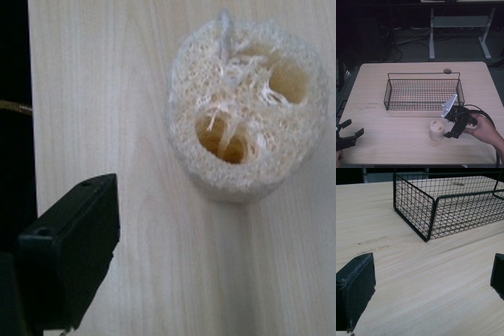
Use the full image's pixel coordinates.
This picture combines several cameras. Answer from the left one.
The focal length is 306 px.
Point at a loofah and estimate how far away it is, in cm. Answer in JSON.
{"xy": [248, 117], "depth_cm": 10.7}
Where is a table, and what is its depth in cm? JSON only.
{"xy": [118, 84], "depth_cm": 19.4}
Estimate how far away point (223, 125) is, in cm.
11.0
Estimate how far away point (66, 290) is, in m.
0.07
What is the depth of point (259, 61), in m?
0.11
